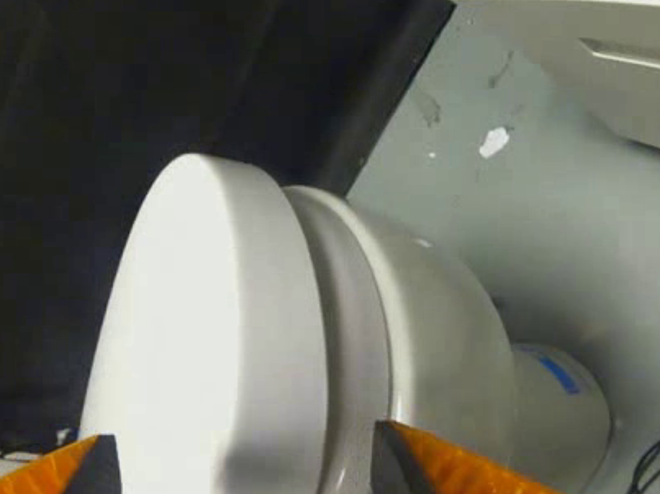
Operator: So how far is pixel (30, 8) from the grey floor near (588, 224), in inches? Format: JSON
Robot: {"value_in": 39.6}
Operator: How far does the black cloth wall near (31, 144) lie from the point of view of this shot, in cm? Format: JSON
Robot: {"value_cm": 88.7}
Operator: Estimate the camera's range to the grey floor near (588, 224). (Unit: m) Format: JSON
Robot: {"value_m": 0.641}
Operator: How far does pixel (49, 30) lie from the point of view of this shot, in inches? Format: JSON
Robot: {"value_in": 31.4}
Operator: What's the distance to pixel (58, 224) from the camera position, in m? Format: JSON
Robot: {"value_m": 0.997}
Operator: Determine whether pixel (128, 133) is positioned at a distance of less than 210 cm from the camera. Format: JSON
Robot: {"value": true}
